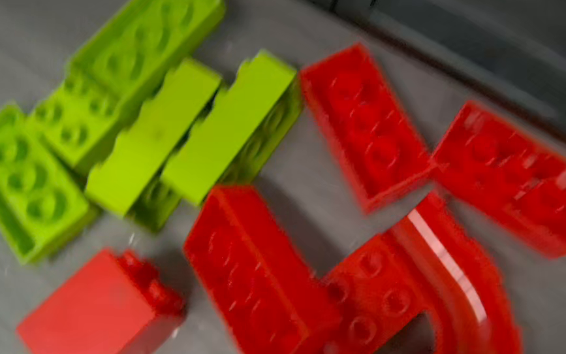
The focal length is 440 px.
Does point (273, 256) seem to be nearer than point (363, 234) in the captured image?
Yes

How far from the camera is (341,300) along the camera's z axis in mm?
165

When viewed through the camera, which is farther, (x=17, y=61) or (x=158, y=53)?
(x=17, y=61)

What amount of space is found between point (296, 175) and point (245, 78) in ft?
0.154

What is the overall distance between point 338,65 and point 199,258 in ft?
0.321

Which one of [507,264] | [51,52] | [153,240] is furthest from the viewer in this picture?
[51,52]

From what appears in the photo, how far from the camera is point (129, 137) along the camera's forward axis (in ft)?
0.596

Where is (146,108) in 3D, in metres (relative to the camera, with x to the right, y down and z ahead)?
(-0.053, -0.025, 0.185)

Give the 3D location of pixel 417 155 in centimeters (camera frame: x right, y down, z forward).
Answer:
(5.7, -0.8, 17.9)

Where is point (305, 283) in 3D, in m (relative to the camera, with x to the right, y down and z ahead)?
(0.009, 0.036, 0.157)

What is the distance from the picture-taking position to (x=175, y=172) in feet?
0.575

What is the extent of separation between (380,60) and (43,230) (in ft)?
0.550

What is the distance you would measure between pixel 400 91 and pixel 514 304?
10.4cm

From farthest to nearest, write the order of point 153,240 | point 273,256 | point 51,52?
point 51,52, point 153,240, point 273,256

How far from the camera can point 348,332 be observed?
0.162 m

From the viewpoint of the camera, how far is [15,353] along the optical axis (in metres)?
0.192

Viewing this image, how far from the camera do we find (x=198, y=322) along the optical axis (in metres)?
0.188

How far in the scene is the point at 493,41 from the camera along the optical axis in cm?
16.7

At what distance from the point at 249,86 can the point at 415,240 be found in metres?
0.091

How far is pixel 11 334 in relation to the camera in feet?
0.638

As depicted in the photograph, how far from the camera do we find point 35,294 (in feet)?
0.651

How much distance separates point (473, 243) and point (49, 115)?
182 mm
